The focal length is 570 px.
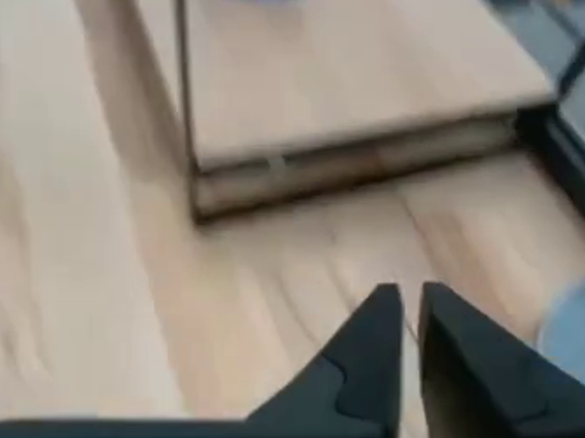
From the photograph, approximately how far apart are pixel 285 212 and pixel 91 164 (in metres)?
0.097

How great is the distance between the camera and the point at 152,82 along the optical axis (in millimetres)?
325

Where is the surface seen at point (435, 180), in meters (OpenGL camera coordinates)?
(0.079, 0.021, -0.304)

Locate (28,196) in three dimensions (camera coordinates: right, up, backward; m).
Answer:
(-0.120, 0.010, -0.273)

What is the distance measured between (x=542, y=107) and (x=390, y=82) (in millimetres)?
89

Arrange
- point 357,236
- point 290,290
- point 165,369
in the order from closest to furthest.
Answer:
1. point 165,369
2. point 290,290
3. point 357,236

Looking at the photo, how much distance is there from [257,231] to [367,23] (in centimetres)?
13.1

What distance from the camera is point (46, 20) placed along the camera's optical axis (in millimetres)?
345

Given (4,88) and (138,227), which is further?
(4,88)

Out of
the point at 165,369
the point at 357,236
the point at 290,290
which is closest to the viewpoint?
the point at 165,369

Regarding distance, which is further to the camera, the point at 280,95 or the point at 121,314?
the point at 280,95

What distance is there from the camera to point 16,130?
0.295 meters

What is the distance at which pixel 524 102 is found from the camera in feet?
0.948

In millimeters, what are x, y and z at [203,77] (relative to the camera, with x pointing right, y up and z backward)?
(-40, 65, -267)

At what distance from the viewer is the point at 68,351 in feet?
0.764

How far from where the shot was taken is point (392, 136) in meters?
0.271

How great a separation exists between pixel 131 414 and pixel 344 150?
14.3 centimetres

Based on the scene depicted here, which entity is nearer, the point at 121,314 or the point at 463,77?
the point at 121,314

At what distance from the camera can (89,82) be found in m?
0.319

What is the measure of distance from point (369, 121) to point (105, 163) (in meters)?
0.131

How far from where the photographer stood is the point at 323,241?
0.275 metres

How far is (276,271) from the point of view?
10.34 inches
